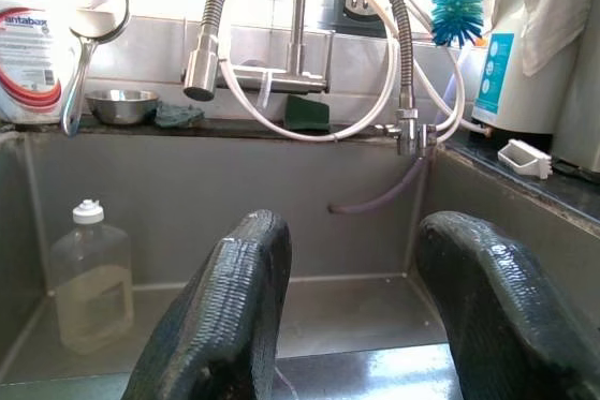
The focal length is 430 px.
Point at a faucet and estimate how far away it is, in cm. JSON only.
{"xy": [412, 135], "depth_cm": 48.0}
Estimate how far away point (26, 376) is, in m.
0.435
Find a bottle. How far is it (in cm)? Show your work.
Pixel: (90, 258)
Endpoints: (86, 199), (95, 349)
Apparent span = √((95 − 86)² + (349 − 199)²) = 150 px
True span ≈ 17.0 cm
Distance from the camera = focal length × true span ÷ apparent span = 430 × 17.0 ÷ 150 = 48.7 cm
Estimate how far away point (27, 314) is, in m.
0.491
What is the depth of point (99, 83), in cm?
54.4
